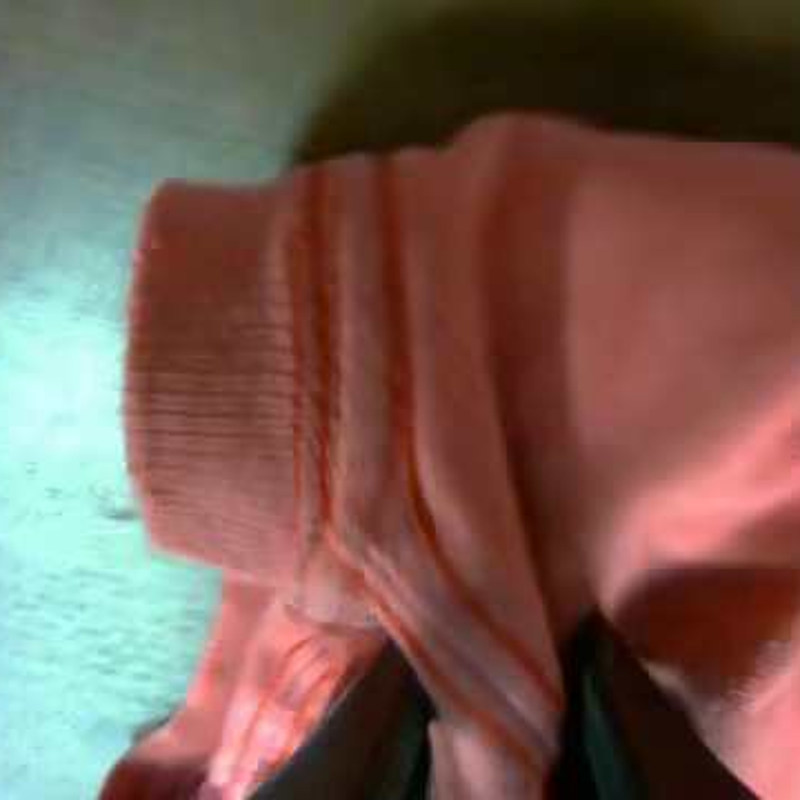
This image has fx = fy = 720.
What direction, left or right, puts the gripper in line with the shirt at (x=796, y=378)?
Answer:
right
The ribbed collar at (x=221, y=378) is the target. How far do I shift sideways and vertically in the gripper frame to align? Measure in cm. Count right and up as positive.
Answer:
[-3.2, 3.8]
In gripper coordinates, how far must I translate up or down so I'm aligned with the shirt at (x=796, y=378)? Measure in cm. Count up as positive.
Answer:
3.7
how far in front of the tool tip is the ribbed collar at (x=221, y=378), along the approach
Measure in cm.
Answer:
0.5
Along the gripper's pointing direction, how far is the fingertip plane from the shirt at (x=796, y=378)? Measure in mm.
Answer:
7
